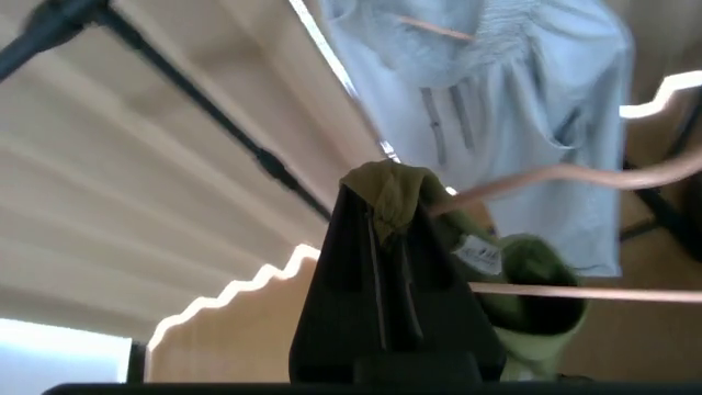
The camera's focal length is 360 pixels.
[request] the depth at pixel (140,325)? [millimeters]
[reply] 1429 mm.
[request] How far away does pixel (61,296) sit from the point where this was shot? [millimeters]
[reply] 1111 mm.
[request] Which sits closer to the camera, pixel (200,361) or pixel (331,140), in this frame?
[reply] Pixel (331,140).
